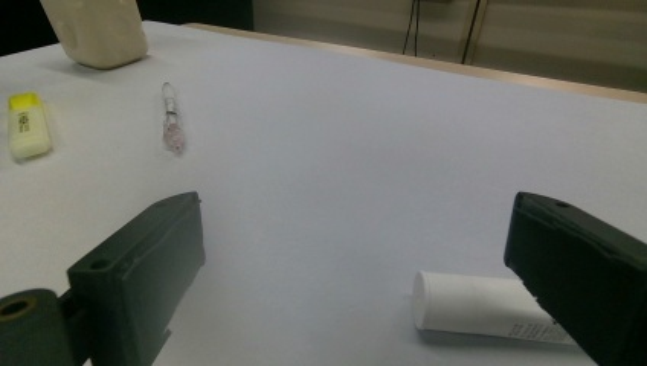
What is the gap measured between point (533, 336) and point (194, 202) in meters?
0.144

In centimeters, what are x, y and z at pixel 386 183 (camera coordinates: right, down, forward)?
(4.4, 0.1, 23.1)

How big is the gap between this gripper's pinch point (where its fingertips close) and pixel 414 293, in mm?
70

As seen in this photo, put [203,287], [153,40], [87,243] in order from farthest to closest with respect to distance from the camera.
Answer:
[153,40] → [87,243] → [203,287]

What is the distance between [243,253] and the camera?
0.184m

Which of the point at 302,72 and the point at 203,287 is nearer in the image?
the point at 203,287

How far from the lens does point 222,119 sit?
1.011 ft

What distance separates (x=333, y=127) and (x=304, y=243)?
136mm

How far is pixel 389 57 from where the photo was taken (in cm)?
51.4

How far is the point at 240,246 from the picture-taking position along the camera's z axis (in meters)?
0.188

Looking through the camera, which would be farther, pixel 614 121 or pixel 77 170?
pixel 614 121

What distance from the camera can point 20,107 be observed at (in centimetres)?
30.2

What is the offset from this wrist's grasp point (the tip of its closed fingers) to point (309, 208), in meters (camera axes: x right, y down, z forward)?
(-0.018, 0.010, 0.100)

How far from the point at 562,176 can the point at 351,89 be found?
8.30 inches

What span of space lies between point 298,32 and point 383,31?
0.435 m

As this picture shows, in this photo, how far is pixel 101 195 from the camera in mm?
224

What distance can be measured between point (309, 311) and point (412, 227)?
8.1 centimetres

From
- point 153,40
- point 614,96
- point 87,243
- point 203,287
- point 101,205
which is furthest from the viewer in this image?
point 153,40

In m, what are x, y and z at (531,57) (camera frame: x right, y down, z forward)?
(0.812, -0.488, 1.280)

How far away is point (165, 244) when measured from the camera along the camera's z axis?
0.233ft

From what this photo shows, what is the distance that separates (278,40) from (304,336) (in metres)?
0.546

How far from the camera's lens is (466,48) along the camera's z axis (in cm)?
135.4

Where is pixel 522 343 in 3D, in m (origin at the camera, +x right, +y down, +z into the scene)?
(0.087, 0.071, 0.143)

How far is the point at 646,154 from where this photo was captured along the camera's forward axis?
25.8cm

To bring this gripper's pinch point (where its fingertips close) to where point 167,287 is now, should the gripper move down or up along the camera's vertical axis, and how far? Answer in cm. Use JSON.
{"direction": "down", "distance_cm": 1.7}

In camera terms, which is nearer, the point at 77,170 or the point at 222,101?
the point at 77,170

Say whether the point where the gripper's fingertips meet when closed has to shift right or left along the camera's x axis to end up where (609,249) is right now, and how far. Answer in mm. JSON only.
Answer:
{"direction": "right", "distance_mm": 42}
